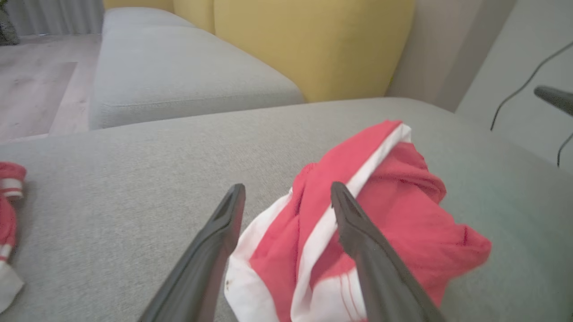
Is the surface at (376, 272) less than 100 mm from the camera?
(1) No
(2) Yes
2
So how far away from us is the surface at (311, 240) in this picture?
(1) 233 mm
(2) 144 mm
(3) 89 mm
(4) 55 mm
2
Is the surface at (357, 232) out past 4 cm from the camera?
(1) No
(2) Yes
2
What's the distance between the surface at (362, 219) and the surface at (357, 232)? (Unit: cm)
0.6 cm
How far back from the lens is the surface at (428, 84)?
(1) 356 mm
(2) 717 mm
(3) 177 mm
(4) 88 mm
2
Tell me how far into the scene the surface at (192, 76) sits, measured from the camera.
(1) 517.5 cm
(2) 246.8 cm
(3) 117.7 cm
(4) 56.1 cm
4
